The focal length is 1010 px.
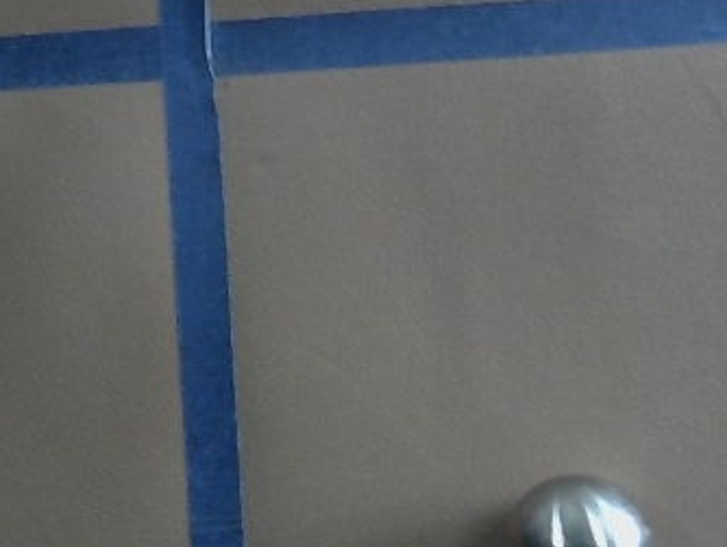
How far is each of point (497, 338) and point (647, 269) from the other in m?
0.029

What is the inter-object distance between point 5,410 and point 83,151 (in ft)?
0.160

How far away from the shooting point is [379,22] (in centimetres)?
17.9

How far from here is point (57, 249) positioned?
0.188m

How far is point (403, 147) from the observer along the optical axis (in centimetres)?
17.9

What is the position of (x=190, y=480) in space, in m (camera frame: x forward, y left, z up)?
(0.185, 0.031, -0.037)

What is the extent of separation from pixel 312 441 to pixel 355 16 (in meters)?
0.075

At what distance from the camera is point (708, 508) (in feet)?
0.559

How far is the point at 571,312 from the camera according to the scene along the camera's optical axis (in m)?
0.174

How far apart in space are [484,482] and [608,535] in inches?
0.91

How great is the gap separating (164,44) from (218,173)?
0.025 meters

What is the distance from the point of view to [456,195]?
6.98 inches

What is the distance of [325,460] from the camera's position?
18.1 centimetres

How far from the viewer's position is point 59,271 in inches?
7.42

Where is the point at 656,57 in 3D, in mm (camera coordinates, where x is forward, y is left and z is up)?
(172, -51, 37)

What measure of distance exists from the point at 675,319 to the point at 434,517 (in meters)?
0.055

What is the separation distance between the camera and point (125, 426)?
0.187m

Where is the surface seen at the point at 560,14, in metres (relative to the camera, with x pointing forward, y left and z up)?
(0.175, -0.034, 0.045)
